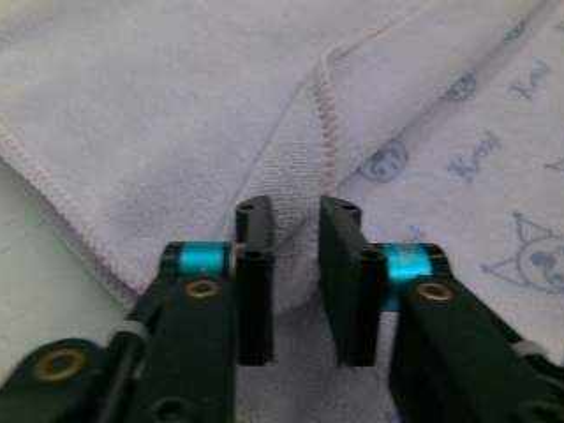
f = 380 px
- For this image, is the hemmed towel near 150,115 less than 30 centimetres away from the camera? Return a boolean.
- True
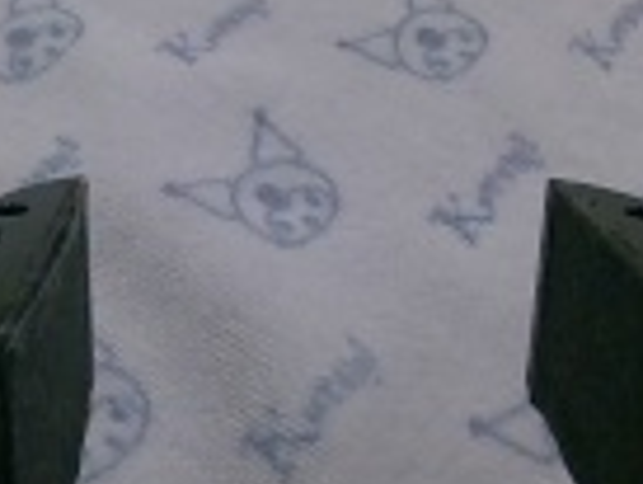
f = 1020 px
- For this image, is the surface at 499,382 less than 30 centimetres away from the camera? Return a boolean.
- True
